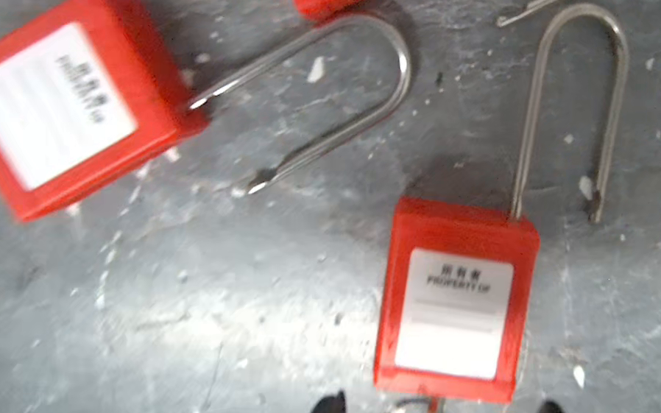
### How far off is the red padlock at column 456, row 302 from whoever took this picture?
13.2 centimetres

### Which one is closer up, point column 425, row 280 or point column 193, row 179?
Point column 425, row 280

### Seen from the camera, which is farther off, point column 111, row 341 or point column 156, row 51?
Point column 111, row 341

